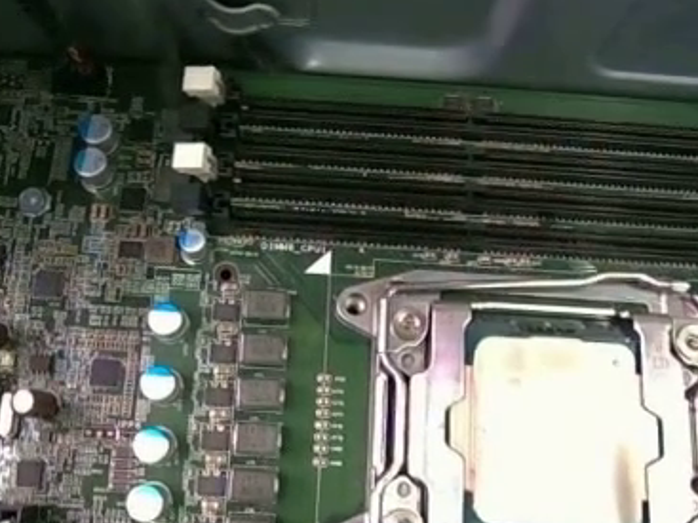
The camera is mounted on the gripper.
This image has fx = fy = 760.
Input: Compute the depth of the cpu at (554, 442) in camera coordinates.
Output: about 6.9 in
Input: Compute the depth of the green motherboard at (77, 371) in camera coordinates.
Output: about 7.0 in
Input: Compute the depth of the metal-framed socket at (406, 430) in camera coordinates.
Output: about 6.9 in
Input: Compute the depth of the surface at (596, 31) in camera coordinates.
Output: about 7.3 in
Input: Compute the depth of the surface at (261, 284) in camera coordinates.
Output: about 7.4 in
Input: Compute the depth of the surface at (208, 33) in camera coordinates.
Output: about 7.5 in
